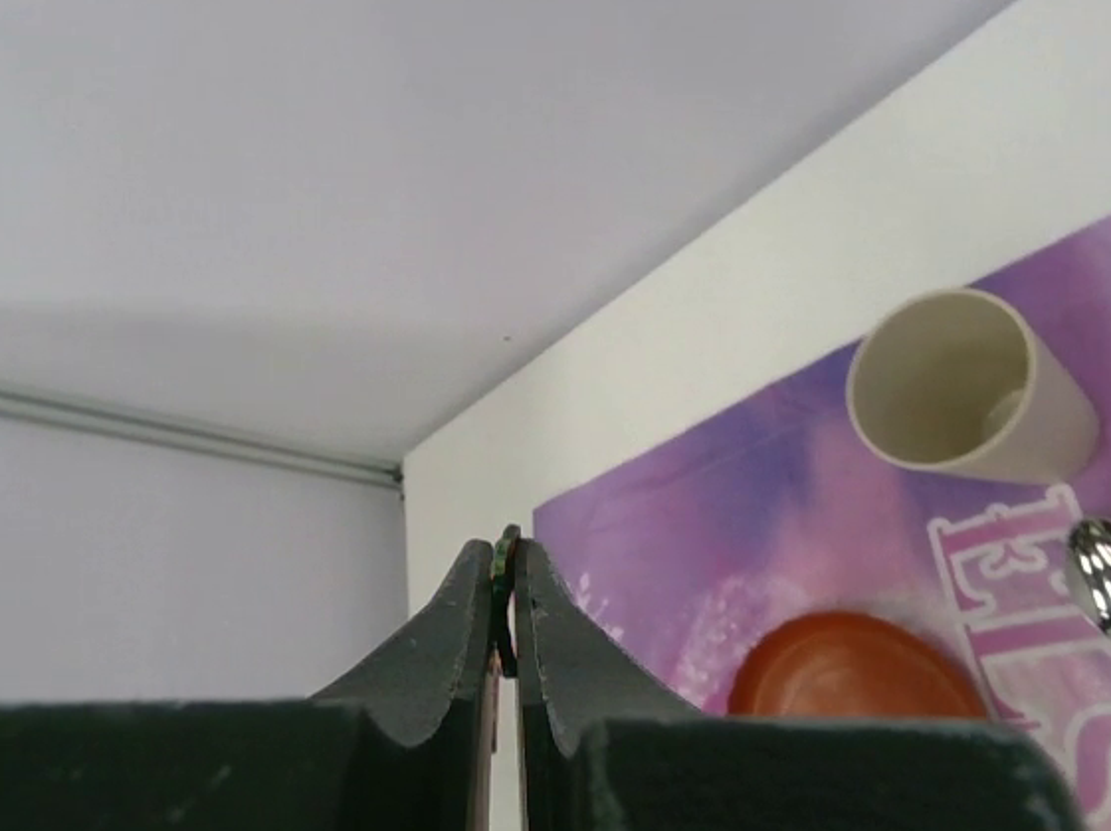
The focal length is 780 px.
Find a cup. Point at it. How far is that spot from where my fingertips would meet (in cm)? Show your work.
Where the fingertips would meet: at (507, 559), depth: about 14.9 cm
Cup: at (959, 392), depth: about 42.7 cm
Ahead = object depth - fingertip depth = 42.7 - 14.9 = 27.8 cm
Right of the fingertips: about 24.4 cm
Down from the fingertips: about -5.4 cm
Straight-line distance = sqrt(ahead^2 + right^2 + down^2) = sqrt(27.8^2 + 24.4^2 + (-5.4)^2) = 37.4 cm
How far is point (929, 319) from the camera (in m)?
0.38
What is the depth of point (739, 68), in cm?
53.9
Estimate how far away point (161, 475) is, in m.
0.90
